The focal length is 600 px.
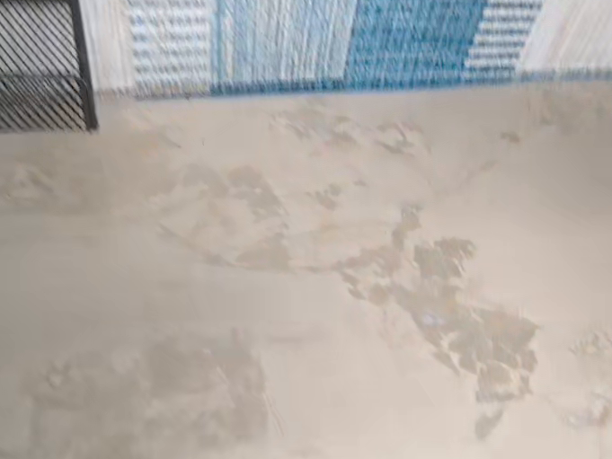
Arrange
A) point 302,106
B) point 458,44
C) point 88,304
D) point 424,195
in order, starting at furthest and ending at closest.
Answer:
point 458,44
point 302,106
point 424,195
point 88,304

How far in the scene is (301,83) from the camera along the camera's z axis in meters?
0.623

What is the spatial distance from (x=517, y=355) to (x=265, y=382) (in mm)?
197

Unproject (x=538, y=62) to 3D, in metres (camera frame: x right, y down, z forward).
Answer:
(0.267, -0.175, 0.691)

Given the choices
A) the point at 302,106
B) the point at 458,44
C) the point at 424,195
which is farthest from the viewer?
the point at 458,44

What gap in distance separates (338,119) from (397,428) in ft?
0.942

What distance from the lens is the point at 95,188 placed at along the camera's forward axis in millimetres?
492

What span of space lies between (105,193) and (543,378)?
14.17 inches

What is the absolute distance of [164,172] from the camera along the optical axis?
0.512 metres

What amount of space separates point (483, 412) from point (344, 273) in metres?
0.146

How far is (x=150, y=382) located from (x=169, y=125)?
225mm

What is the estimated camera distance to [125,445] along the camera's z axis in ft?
1.222

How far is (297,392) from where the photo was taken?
1.340 feet

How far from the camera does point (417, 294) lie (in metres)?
0.472

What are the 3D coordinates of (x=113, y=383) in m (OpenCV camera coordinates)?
(-0.121, 0.094, 0.396)

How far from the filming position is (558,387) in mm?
437

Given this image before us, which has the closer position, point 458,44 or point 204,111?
point 204,111

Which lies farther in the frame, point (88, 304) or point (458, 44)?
point (458, 44)

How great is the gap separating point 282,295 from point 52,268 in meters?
0.157

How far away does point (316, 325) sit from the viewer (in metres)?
0.443

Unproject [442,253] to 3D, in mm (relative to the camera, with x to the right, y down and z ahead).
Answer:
(116, 20, 502)

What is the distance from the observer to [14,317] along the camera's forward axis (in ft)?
1.367

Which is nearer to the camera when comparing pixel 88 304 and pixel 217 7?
pixel 88 304
